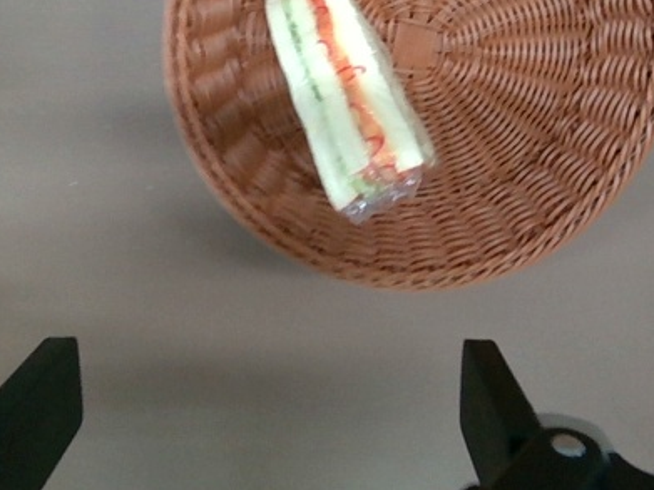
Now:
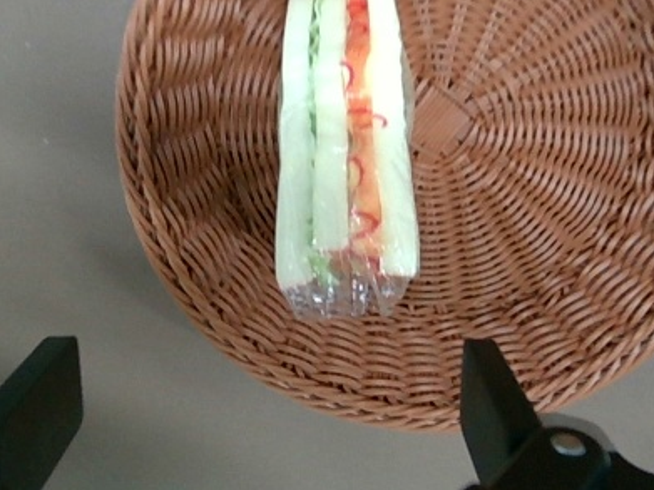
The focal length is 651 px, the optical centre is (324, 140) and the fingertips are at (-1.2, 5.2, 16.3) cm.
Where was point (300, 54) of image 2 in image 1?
[289, 48]
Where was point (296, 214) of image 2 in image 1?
[329, 158]
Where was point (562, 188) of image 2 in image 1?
[534, 51]
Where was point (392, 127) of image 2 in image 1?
[369, 71]
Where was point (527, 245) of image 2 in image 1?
[528, 105]
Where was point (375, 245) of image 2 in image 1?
[387, 154]
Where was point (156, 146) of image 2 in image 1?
[223, 156]
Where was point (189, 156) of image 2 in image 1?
[250, 153]
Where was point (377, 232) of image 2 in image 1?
[384, 146]
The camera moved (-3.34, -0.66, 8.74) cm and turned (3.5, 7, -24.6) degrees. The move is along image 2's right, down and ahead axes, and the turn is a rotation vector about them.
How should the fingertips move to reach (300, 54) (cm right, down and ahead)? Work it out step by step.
Match in image 1: (289, 48)
Lens distortion: small
With the camera's turn undone = (289, 48) rotated by (-3.5, -7, 24.6) degrees = (245, 63)
Disparity in x = 245 - 300 = -55 px
Pixels from centre = 245 - 324 = -79 px
Depth = (focal length * move right - pixels from centre * move ahead) / disparity = (651 * (-3.34) - (-79) * 8.74) / (-55) = (-2174.34 - (-690.46)) / (-55) = -1483.88 / (-55) = 27.0 cm
Right of the camera = (x - centre x) * depth / focal length = (300 - 324) * 27.0 / 651 = -1.0 cm
Down from the camera = (y - centre y) * depth / focal length = (54 - 140) * 27.0 / 651 = -3.6 cm
Offset = (right, down, depth) - fingertips = (-1.0, -3.6, 27.0) - (-1.2, 5.2, 16.3) = (0.2, -8.8, 10.7) cm
If I closed now, would that point be between the fingertips? no
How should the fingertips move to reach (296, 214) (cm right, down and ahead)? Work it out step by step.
Match in image 1: (329, 158)
Lens distortion: small
With the camera's turn undone = (329, 158) rotated by (-3.5, -7, 24.6) degrees = (235, 181)
Disparity in x = 235 - 296 = -61 px
Pixels from centre = 235 - 324 = -89 px
Depth = (focal length * move right - pixels from centre * move ahead) / disparity = (651 * (-3.34) - (-89) * 8.74) / (-61) = (-2174.34 - (-777.86)) / (-61) = -1396.48 / (-61) = 22.9 cm
Right of the camera = (x - centre x) * depth / focal length = (296 - 324) * 22.9 / 651 = -1.0 cm
Down from the camera = (y - centre y) * depth / focal length = (214 - 140) * 22.9 / 651 = 2.6 cm
Offset = (right, down, depth) - fingertips = (-1.0, 2.6, 22.9) - (-1.2, 5.2, 16.3) = (0.2, -2.6, 6.6) cm
If I closed now, would that point be between the fingertips? no
